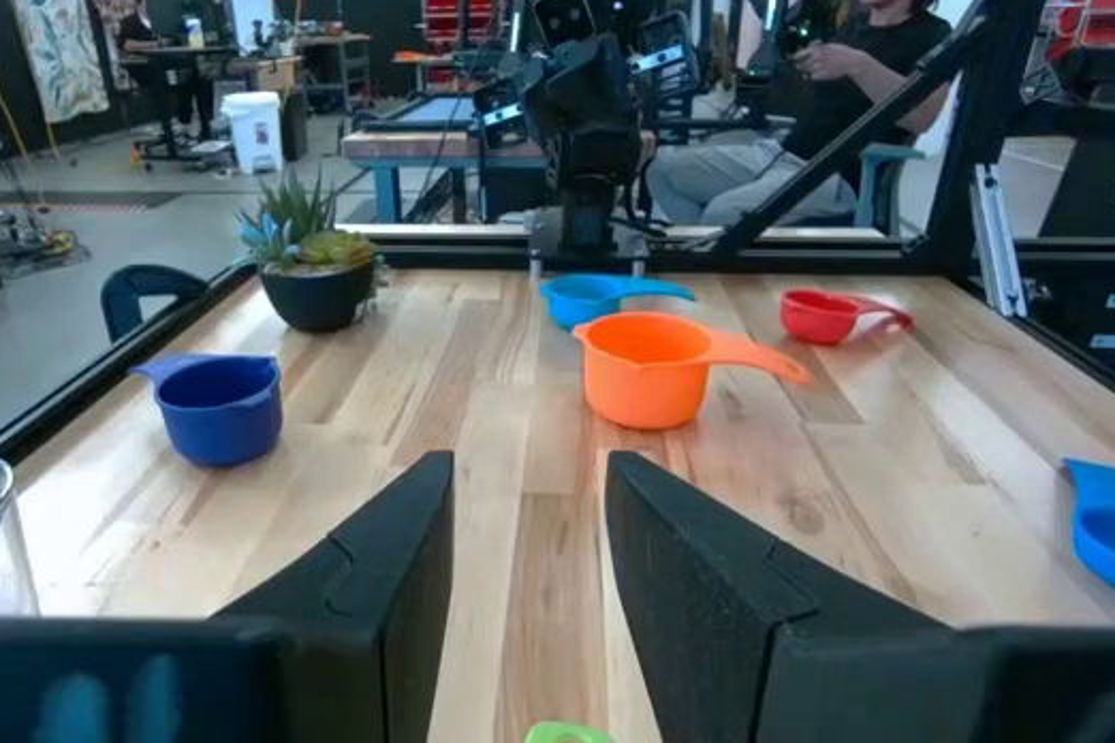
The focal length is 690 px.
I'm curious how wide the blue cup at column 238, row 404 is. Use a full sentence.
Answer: The breadth of the blue cup at column 238, row 404 is about 2.7 inches.
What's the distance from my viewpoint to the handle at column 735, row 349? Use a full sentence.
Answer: Seen from the camera, the handle at column 735, row 349 lies at a depth of 17.1 inches.
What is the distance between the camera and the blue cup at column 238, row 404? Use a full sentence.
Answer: The camera's distance to the blue cup at column 238, row 404 comes out to 16.0 inches.
